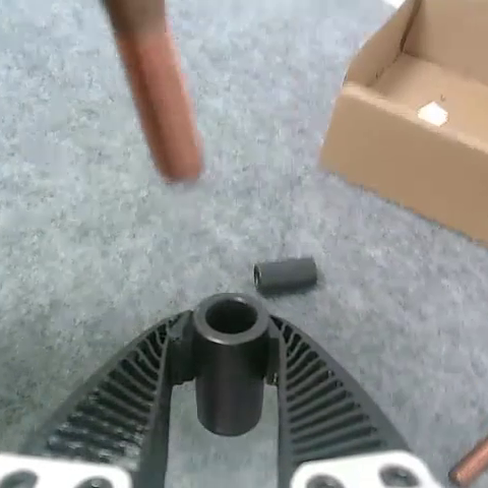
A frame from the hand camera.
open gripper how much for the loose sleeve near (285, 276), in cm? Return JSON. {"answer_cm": 1.9}
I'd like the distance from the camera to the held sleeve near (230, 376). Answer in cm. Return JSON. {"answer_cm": 11.8}
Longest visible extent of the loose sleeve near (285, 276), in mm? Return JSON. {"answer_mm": 35}
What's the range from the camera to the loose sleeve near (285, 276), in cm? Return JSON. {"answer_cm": 25.5}
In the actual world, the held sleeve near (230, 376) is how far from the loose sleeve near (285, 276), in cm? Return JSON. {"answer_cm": 14.1}
